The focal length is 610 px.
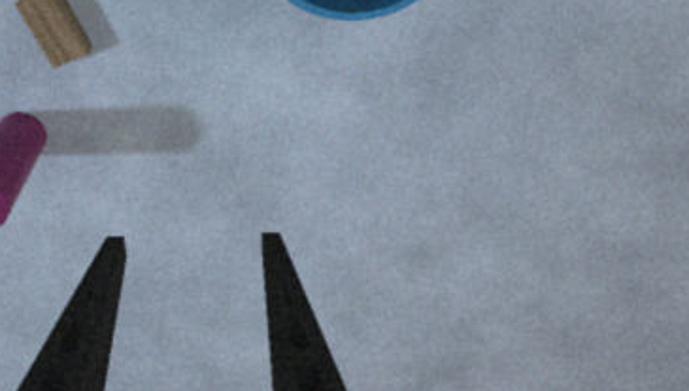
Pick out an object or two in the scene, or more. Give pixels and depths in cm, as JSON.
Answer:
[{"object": "block", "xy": [53, 25], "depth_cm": 28.8}]

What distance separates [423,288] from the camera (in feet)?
1.48

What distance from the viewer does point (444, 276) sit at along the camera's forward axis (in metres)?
0.45

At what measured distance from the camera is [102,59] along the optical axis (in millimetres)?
317

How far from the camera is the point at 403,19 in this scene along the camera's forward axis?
1.114 feet
